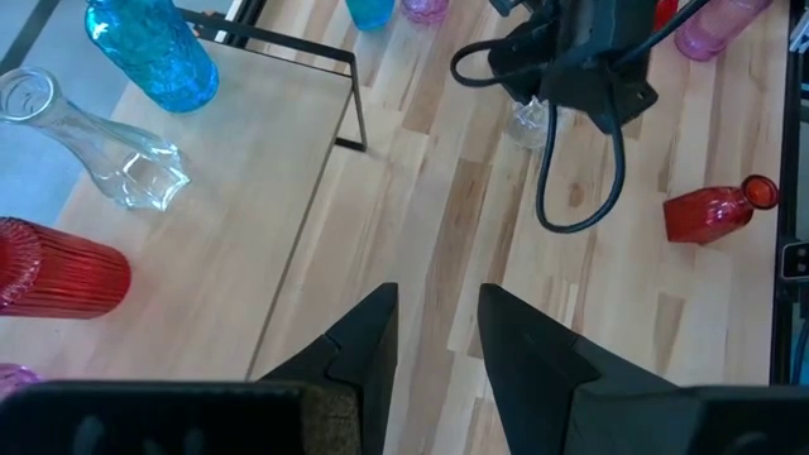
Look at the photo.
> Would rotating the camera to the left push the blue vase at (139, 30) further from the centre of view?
no
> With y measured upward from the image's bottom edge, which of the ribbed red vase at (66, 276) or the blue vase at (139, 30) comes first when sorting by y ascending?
the ribbed red vase
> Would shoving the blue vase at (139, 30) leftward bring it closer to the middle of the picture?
no
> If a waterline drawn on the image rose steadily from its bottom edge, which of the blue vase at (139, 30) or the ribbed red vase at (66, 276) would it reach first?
the ribbed red vase
